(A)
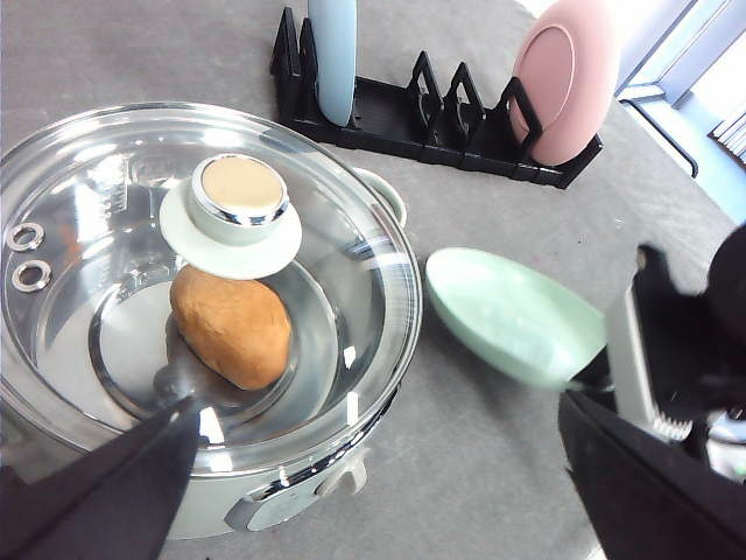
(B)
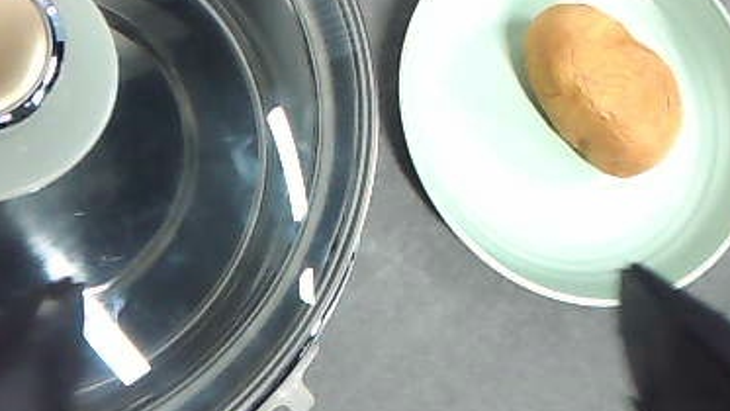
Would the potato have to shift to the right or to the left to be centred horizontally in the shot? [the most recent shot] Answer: Left.
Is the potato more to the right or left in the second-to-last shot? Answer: Left.
